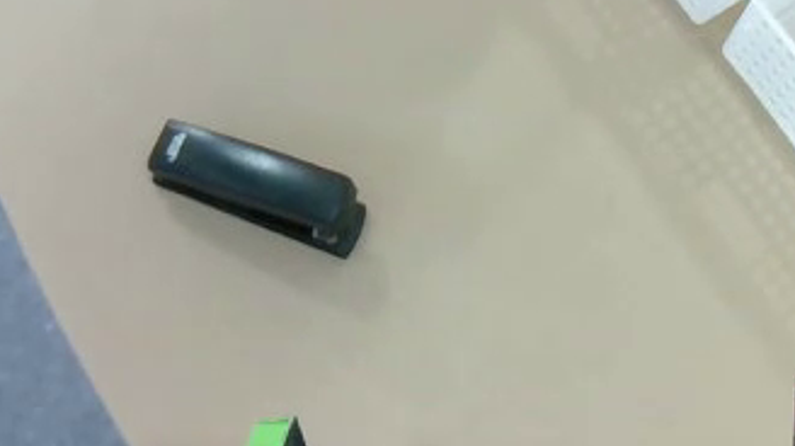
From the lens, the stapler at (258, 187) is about 43.3 cm away.
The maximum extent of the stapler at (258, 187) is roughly 12.1 cm.
